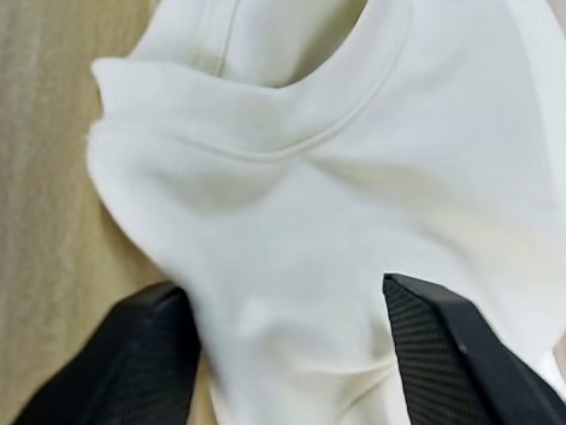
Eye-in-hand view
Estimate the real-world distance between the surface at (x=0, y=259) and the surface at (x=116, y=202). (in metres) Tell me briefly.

Best guess: 0.027 m.

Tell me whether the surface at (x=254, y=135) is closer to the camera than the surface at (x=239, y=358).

No.

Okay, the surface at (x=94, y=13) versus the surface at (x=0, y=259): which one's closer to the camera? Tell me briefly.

The surface at (x=0, y=259).

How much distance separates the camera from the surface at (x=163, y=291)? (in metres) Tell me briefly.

The camera is 0.072 m from the surface at (x=163, y=291).

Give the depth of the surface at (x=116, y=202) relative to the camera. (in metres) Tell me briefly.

It's 0.088 m away.

